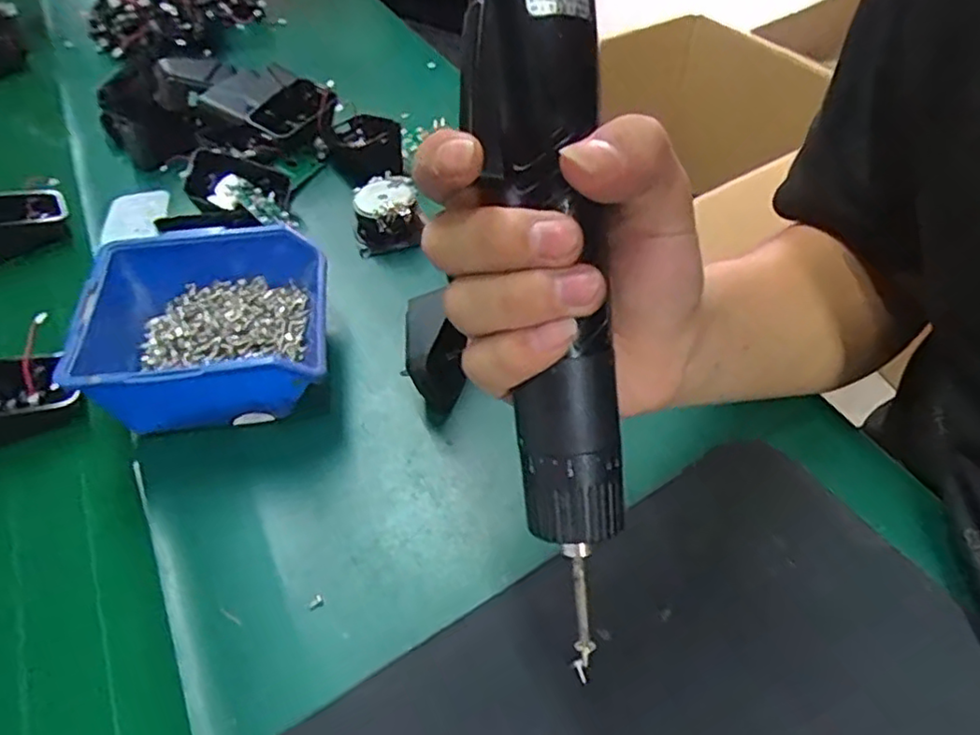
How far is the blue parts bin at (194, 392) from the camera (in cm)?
36.8
